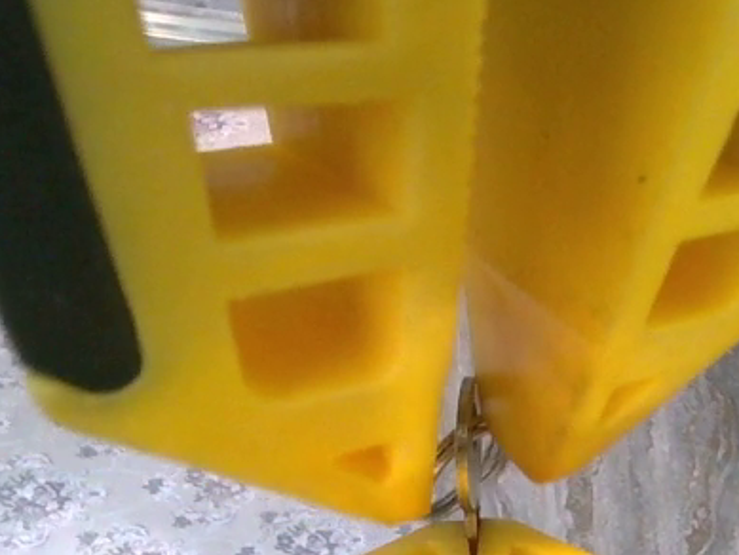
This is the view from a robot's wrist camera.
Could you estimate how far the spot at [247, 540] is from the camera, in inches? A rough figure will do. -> 23 in
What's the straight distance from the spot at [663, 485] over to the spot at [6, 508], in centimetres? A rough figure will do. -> 45 cm
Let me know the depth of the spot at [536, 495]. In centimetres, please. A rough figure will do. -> 44 cm
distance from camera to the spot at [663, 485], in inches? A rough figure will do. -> 13 in
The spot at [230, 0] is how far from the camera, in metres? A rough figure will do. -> 0.72 m
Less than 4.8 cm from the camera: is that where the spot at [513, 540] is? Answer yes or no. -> no
